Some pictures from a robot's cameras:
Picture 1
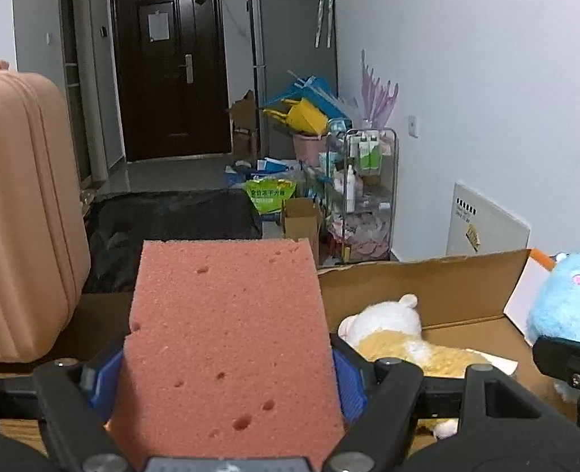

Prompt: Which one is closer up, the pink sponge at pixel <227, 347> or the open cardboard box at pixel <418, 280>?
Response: The closer one is the pink sponge.

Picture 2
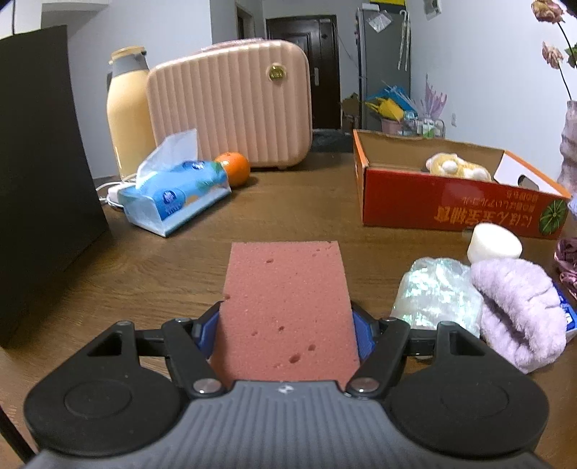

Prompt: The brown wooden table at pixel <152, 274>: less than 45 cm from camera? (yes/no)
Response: Yes

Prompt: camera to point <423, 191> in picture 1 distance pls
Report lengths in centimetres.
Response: Approximately 168 cm.

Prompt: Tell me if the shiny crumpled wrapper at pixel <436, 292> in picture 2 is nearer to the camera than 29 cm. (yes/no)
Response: Yes

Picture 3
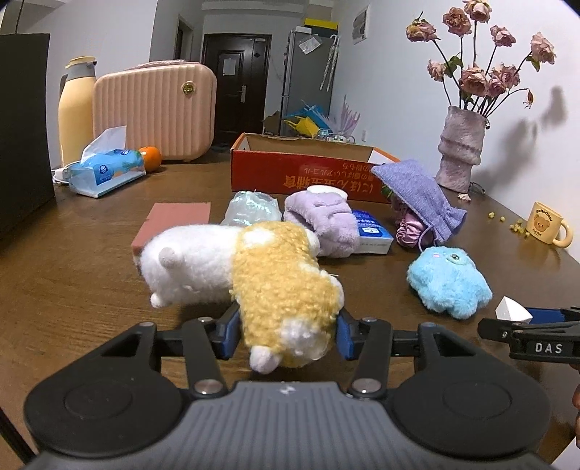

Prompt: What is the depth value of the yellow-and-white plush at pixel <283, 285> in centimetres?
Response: About 13 cm from the camera.

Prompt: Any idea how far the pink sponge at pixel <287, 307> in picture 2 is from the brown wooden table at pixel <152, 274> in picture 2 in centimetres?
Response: Roughly 19 cm in a straight line.

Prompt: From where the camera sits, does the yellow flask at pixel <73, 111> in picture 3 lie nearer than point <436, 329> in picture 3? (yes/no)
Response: No

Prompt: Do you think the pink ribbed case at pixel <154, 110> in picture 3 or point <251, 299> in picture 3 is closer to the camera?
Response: Point <251, 299> in picture 3, I think.

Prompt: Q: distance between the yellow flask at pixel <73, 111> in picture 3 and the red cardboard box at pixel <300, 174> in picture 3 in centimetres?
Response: 61 cm

